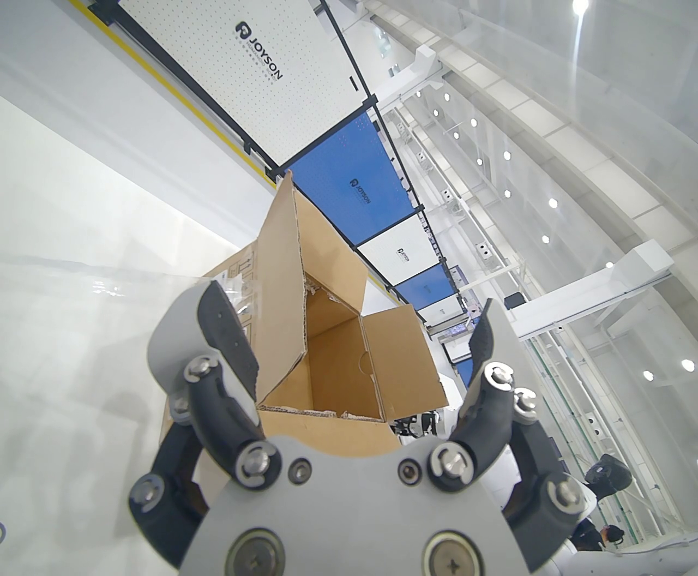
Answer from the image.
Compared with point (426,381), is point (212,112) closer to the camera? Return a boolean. False
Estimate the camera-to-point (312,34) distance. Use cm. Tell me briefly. The camera is 169cm from point (312,34).
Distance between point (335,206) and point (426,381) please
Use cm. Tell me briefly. About 262cm.
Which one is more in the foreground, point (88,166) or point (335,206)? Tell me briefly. Point (88,166), by the look of it.
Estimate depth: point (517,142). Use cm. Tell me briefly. Looks like 592cm.
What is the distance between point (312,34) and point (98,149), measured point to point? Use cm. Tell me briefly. The distance is about 153cm.
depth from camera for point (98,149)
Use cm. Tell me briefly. The depth is 105cm.
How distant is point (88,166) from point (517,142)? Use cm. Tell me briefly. roughly 769cm
